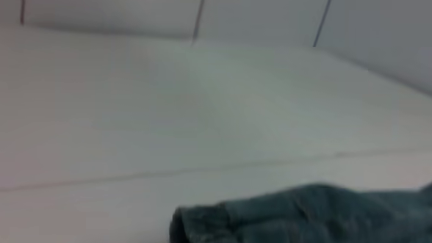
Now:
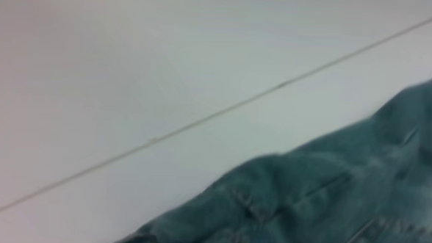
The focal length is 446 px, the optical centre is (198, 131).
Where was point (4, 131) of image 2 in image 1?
[117, 138]
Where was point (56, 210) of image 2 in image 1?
[150, 194]
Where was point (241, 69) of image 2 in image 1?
[305, 143]
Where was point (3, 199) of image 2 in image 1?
[113, 178]
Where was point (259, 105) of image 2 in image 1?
[316, 170]
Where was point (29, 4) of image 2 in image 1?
[142, 63]
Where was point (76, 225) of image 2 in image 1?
[164, 207]
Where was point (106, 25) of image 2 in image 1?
[199, 90]
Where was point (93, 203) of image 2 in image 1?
[177, 197]
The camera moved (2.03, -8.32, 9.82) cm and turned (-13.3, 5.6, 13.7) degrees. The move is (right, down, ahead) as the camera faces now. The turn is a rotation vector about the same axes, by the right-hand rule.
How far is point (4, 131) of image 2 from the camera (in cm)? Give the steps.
Same point in image 1: (117, 138)
Lens distortion: small
Without the rotation = (117, 138) rotated by (13.3, -5.6, -13.7) degrees = (61, 58)
Disparity in y = 58 - 131 = -73 px
Pixels from centre = 58 - 131 = -73 px
Depth = (focal length × move down - pixels from centre × move ahead) / disparity = (446 × (-8.32) - (-73) × 9.82) / (-73) = (-3710.72 - (-716.86)) / (-73) = -2993.86 / (-73) = 41.0 cm
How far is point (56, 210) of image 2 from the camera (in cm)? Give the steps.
Same point in image 1: (150, 194)
Lens distortion: small
Without the rotation = (150, 194) rotated by (13.3, -5.6, -13.7) degrees = (110, 106)
Disparity in y = 106 - 210 = -104 px
Pixels from centre = 106 - 131 = -25 px
Depth = (focal length × move down - pixels from centre × move ahead) / disparity = (446 × (-8.32) - (-25) × 9.82) / (-104) = (-3710.72 - (-245.5)) / (-104) = -3465.22 / (-104) = 33.3 cm
